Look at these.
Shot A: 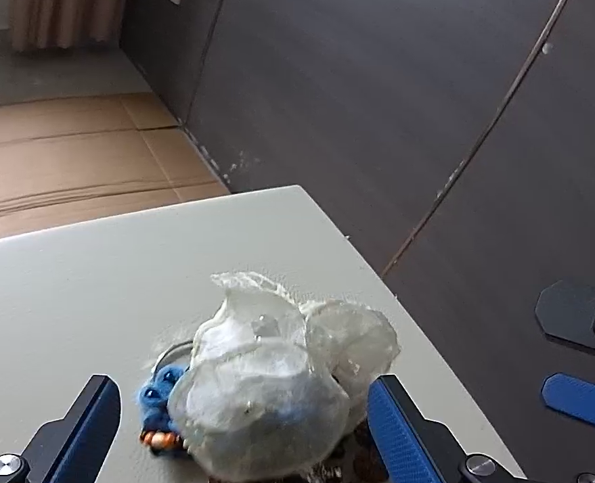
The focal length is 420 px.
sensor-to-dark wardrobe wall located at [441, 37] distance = 549 mm.
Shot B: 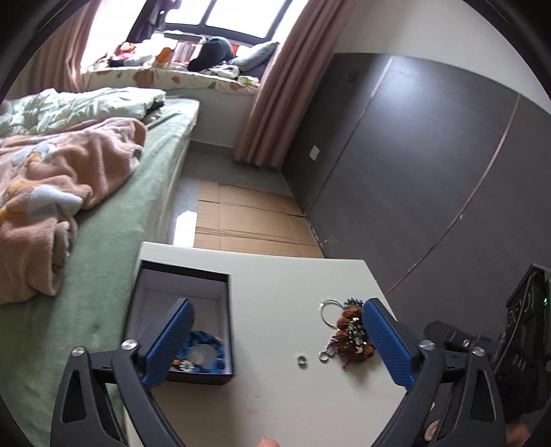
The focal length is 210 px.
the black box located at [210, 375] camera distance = 144 mm.
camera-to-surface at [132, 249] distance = 262 mm.
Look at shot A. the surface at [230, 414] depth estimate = 113 mm.
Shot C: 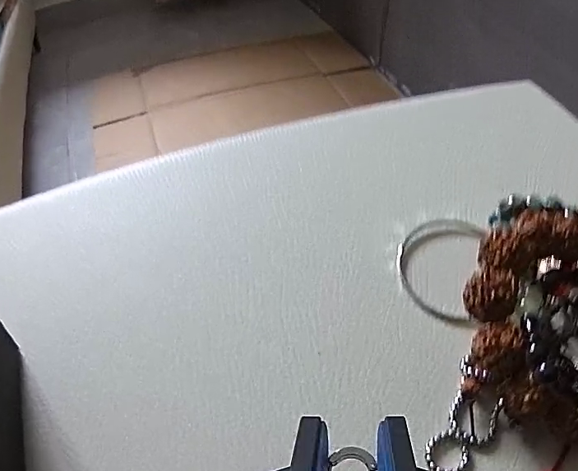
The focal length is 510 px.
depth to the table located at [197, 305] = 187 mm.
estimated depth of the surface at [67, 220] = 220 mm.
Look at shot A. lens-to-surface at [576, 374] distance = 462 mm.
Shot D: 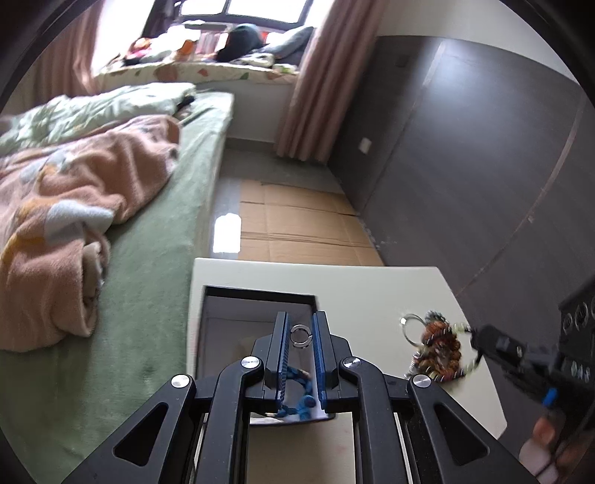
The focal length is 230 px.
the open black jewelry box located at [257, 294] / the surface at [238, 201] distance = 1007 mm.
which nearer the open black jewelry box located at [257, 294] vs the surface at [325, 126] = The open black jewelry box located at [257, 294].
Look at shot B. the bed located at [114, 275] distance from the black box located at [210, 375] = 190 mm.
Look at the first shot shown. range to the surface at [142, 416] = 156 mm.
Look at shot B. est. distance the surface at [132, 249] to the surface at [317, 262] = 321 mm.
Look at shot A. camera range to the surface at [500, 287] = 552 mm.
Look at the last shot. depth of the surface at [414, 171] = 878 mm.
